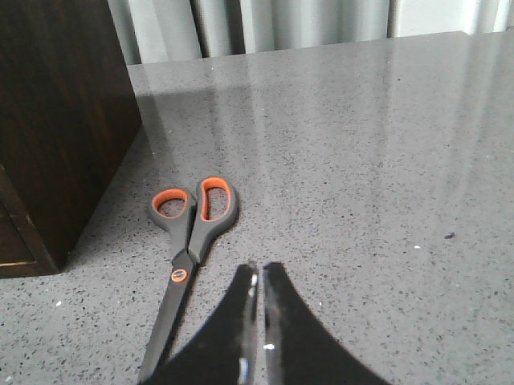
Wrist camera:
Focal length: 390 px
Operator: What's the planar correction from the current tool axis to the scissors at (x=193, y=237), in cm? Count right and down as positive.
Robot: (-4.9, 7.3)
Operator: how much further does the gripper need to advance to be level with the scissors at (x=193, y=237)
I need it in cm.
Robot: 17.0
